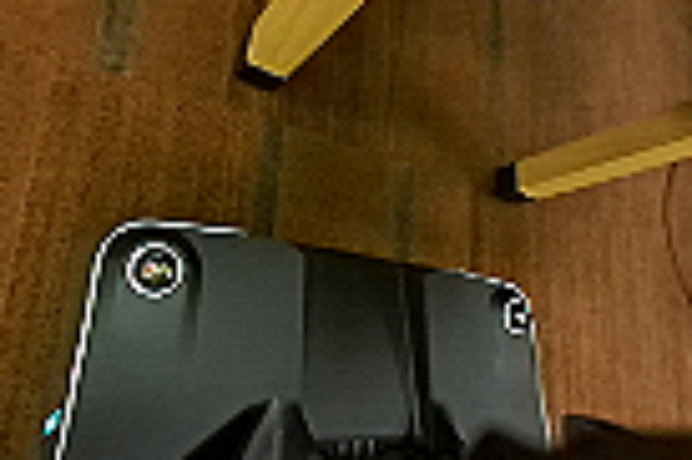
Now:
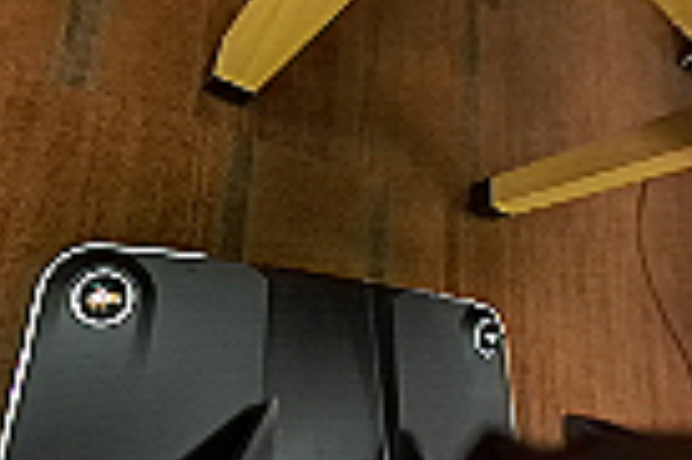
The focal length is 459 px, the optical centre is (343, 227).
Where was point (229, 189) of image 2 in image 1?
[261, 174]
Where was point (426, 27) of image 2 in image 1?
[451, 12]
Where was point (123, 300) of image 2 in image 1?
[174, 274]
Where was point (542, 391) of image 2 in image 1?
[567, 376]
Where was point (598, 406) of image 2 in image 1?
[624, 391]
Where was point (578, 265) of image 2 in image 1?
[603, 250]
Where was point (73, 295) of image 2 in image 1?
[128, 266]
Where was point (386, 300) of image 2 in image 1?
[416, 280]
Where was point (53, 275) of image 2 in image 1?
[108, 248]
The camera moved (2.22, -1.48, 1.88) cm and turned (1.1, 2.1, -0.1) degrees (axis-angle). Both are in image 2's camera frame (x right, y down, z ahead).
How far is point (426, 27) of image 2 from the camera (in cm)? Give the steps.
Match in image 1: (451, 12)
Lens distortion: small
Corrected for the turn = (451, 12) rotated by (-1.1, -2.1, 0.1) degrees = (433, 24)
Shift in x = 433 - 426 = 7 px, too small to triangulate
Estimated depth: about 120.8 cm
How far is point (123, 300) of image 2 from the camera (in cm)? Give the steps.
Match in image 1: (174, 274)
Lens distortion: small
Corrected for the turn = (174, 274) rotated by (-1.1, -2.1, 0.1) degrees = (154, 283)
Shift in x = 154 - 123 = 31 px
Pixels from centre = 154 - 343 = -189 px
Depth = (focal length * move right - pixels from centre * move ahead) / shift = (459 * 2.22 - (-189) * 1.88) / 31 = (1018.98 - (-355.32)) / 31 = 1374.3 / 31 = 44.3 cm
